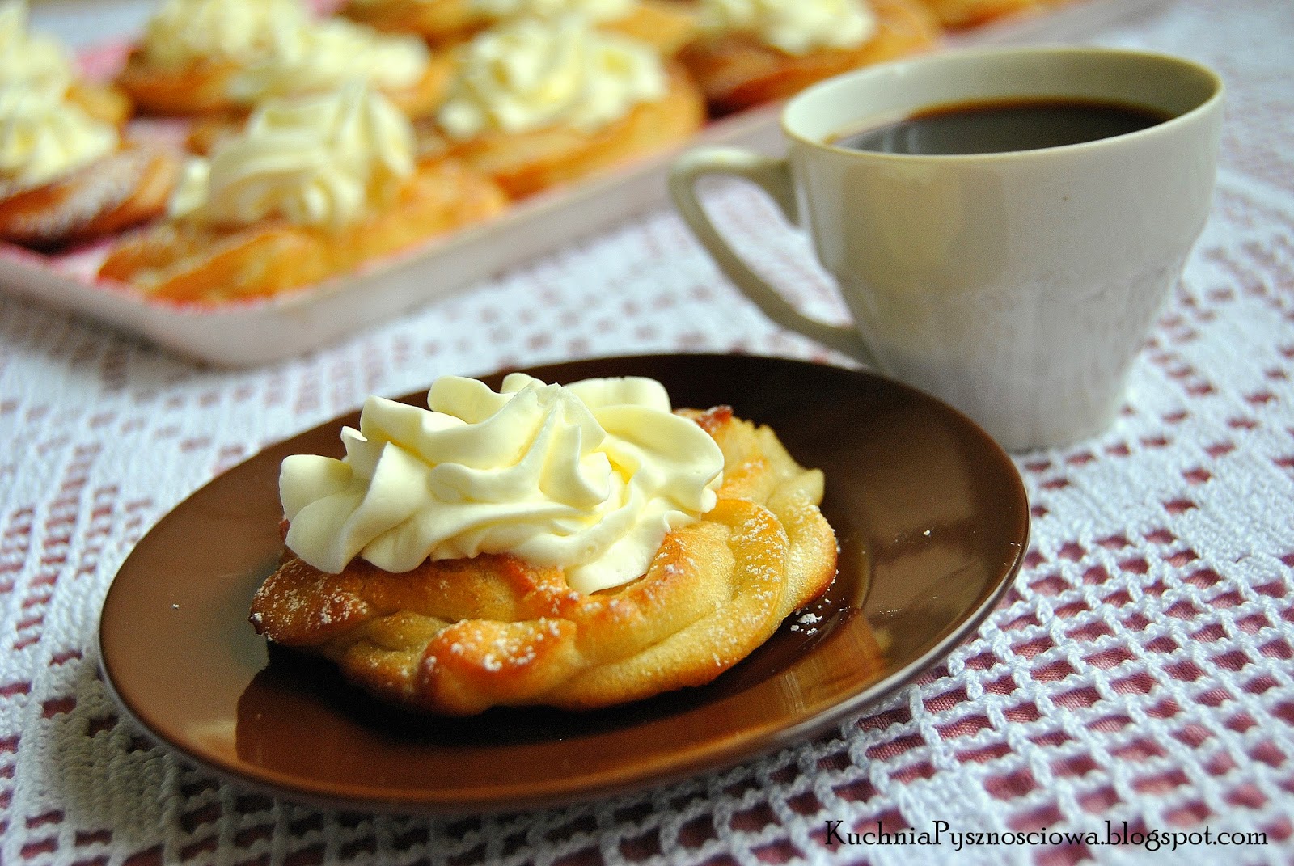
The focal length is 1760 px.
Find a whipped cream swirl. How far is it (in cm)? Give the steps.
Position in the image: (509, 478)
Opposite edges: (280, 493), (722, 462)
Span in the image = √((722 - 280)² + (493 - 462)²) = 443 px
Physical span ≈ 7.6 cm
Depth = focal length × physical span / span in the image = 1760 × 7.6 / 443 = 30.2 cm
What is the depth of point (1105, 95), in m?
0.383
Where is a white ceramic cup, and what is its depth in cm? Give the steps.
Position in the image: (989, 230)
Opposite edges: (694, 230), (1198, 230)
Span in the image = 1198 - 694 = 504 px
Physical span ≈ 10.3 cm
Depth = focal length × physical span / span in the image = 1760 × 10.3 / 504 = 36.0 cm
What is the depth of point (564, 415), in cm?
30.9
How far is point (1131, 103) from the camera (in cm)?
37.7
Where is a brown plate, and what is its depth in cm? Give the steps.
Position in the image: (773, 698)
Opposite edges: (126, 704), (1025, 523)
Span in the image = √((1025 - 126)² + (704 - 523)²) = 917 px
Physical span ≈ 15.1 cm
Depth = focal length × physical span / span in the image = 1760 × 15.1 / 917 = 29.0 cm
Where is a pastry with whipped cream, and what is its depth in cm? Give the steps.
Position in the image: (545, 544)
Opposite edges: (265, 580), (830, 528)
Span in the image = √((830 - 265)² + (580 - 528)²) = 567 px
Physical span ≈ 9.5 cm
Depth = focal length × physical span / span in the image = 1760 × 9.5 / 567 = 29.5 cm
